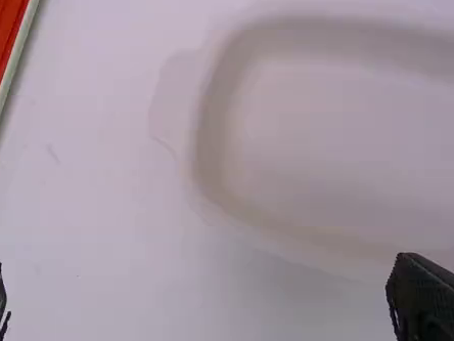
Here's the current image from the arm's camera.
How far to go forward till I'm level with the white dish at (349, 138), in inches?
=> 6.2
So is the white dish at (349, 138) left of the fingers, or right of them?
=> right
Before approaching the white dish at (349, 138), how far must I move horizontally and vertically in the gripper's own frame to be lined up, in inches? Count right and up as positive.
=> [3.7, -1.6]
